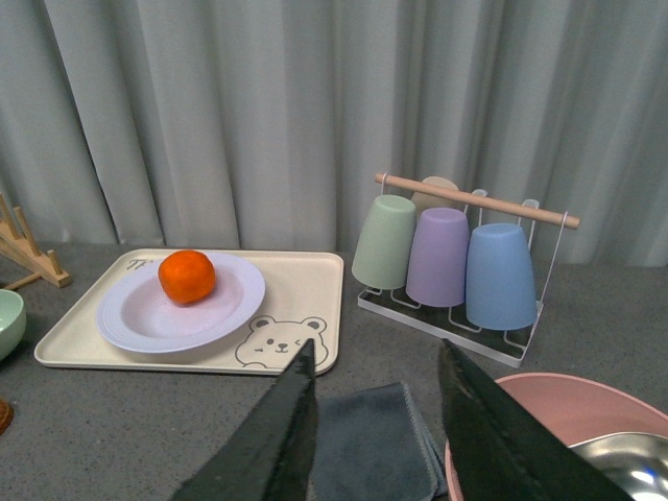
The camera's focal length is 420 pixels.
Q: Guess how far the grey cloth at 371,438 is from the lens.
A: The z-distance from the camera to the grey cloth at 371,438 is 40.6 centimeters.
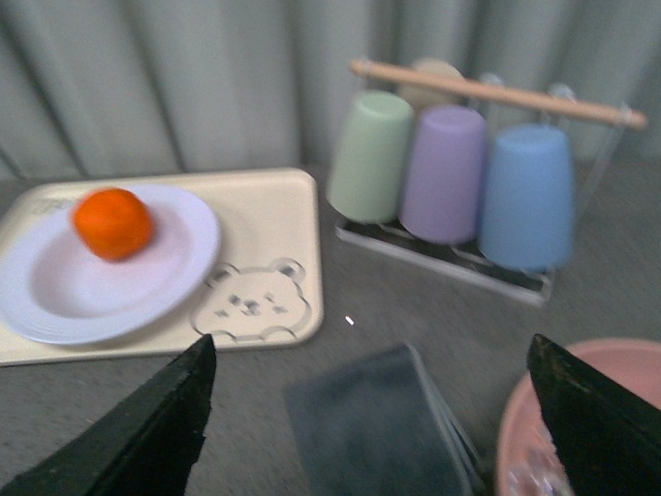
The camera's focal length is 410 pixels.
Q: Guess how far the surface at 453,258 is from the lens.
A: The z-distance from the camera to the surface at 453,258 is 44.4 centimeters.
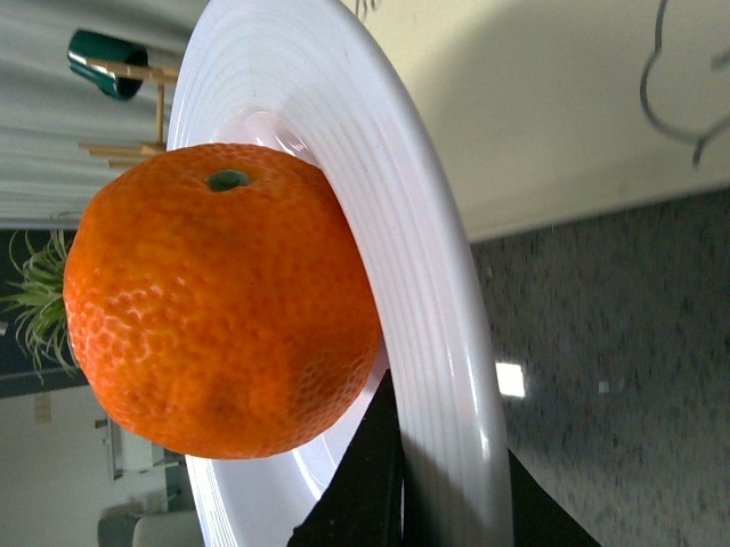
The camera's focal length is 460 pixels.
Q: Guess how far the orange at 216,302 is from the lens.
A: The z-distance from the camera to the orange at 216,302 is 7.9 centimeters.
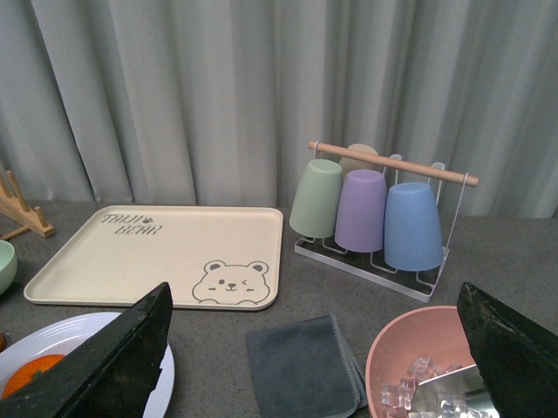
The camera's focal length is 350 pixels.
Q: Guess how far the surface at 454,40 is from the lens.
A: The z-distance from the camera to the surface at 454,40 is 56.5 centimeters.
